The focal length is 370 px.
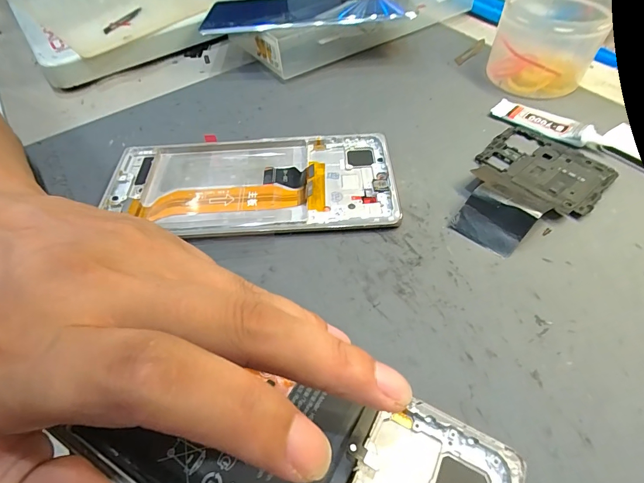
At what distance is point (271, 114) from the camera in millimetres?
252

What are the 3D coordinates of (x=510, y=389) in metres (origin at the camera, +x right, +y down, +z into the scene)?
(0.071, 0.056, 0.139)

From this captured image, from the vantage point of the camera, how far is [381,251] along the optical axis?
0.180 meters

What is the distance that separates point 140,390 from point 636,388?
0.168 metres

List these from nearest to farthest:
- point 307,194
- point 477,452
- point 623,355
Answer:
point 477,452 < point 623,355 < point 307,194

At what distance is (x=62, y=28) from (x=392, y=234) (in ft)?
1.131

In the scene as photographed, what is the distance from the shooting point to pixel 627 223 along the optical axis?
18.2 cm

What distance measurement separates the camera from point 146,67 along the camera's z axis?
0.304m

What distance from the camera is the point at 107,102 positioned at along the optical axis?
287 mm

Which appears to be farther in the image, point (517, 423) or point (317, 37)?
point (317, 37)

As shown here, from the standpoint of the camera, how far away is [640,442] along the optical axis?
127 mm

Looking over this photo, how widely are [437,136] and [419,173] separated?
0.124 ft

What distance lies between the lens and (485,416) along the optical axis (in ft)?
0.441

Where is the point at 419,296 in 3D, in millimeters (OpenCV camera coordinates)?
(44, 24, 164)

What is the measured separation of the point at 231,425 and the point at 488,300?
12.7 cm

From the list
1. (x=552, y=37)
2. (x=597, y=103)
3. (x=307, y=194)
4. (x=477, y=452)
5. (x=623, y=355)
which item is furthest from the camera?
(x=597, y=103)

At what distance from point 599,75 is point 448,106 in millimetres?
123

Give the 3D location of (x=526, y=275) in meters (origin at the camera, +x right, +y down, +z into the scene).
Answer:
(0.093, 0.016, 0.168)

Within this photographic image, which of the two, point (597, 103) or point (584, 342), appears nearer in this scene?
point (584, 342)

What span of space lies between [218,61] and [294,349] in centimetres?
28.4

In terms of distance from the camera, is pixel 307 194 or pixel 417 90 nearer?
pixel 307 194

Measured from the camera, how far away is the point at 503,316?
6.15 inches

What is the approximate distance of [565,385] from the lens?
139 mm
